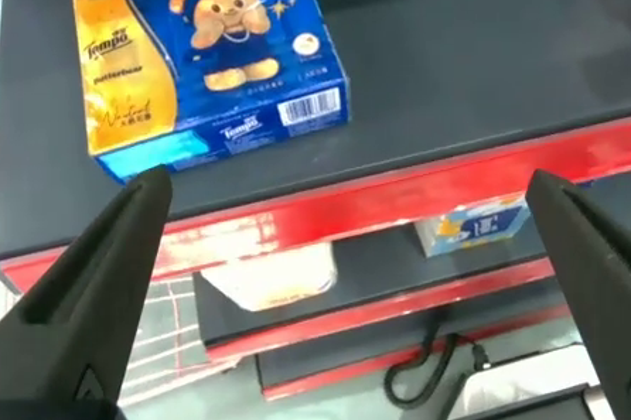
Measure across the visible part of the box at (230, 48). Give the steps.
Physical size ≈ 15.4 cm
Edges: (83, 87), (324, 25)
Size in the image = sqrt((324 - 83)^2 + (87 - 25)^2) = 249 px
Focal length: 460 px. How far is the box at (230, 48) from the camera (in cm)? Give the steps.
Depth = focal length * physical size / size in the image = 460 * 15.4 / 249 = 28.4 cm
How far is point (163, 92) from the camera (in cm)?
27.9
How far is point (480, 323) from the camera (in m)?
1.051
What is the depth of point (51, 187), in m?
0.318
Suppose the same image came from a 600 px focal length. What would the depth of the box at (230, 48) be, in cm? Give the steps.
Depth = focal length * physical size / size in the image = 600 * 15.4 / 249 = 37.1 cm
